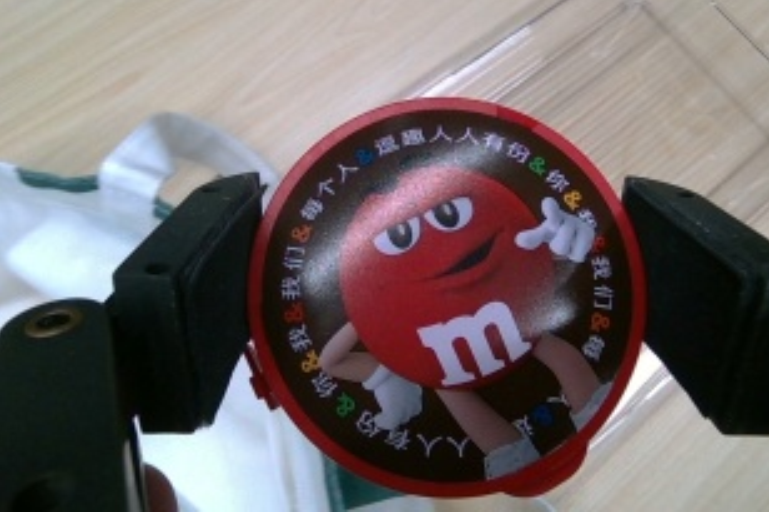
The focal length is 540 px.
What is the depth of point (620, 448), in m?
0.281
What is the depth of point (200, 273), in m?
0.068
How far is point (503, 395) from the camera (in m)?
0.074
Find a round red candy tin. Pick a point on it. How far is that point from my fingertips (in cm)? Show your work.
Where the fingertips would meet: pixel (453, 222), depth ≈ 11.2 cm
Round red candy tin: pixel (445, 268), depth ≈ 7.7 cm
Ahead = object depth − fingertip depth = 7.7 − 11.2 = -3.5 cm
Right of the fingertips ≈ -0.4 cm
Down from the fingertips ≈ 0.6 cm
Straight-line distance = √(ahead² + right² + down²) = √((-3.5)² + (-0.4)² + 0.6²) = 3.6 cm
